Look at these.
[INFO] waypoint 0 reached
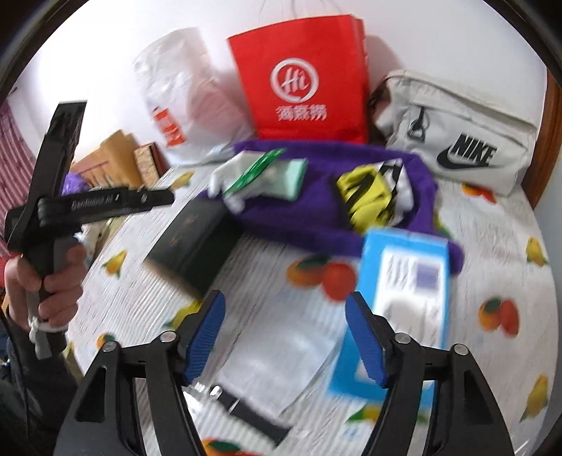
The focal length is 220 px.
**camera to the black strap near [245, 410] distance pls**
0.163 m.

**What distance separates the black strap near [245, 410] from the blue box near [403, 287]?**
0.192 m.

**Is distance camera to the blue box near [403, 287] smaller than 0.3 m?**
Yes.

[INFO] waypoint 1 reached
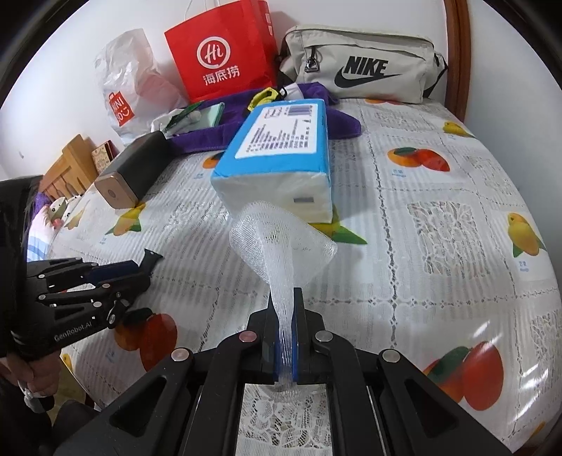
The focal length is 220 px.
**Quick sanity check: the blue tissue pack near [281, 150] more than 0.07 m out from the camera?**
Yes.

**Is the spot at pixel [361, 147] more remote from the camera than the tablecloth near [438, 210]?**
Yes.

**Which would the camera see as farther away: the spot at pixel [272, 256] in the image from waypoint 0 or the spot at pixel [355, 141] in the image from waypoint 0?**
The spot at pixel [355, 141] in the image from waypoint 0.

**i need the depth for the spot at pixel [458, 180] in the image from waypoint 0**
0.292 m.

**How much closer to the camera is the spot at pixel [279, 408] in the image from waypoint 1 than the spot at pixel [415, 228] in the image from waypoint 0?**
0.132 m.

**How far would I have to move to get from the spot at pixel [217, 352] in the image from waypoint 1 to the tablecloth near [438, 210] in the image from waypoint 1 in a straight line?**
0.205 m.

